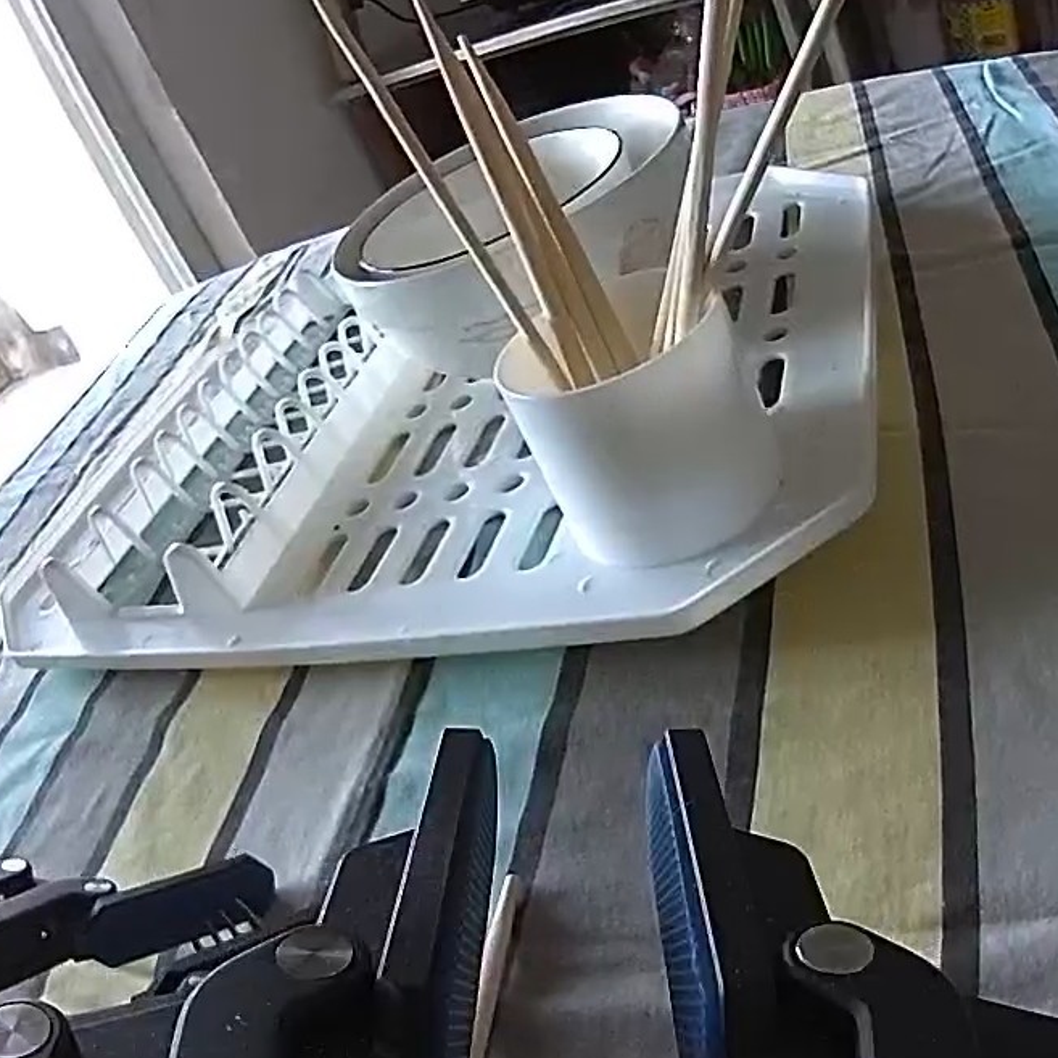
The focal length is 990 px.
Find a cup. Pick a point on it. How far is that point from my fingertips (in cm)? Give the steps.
Where the fingertips would meet: pixel (571, 787), depth ≈ 12.9 cm
Cup: pixel (664, 461), depth ≈ 25.8 cm
Ahead = object depth − fingertip depth = 25.8 − 12.9 = 12.9 cm
Right of the fingertips ≈ 2.5 cm
Down from the fingertips ≈ -5.0 cm
Distance = √(ahead² + right² + down²) = √(12.9² + 2.5² + (-5.0)²) = 14.1 cm
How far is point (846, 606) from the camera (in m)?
0.258
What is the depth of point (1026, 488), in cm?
26.4
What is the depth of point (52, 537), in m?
0.456
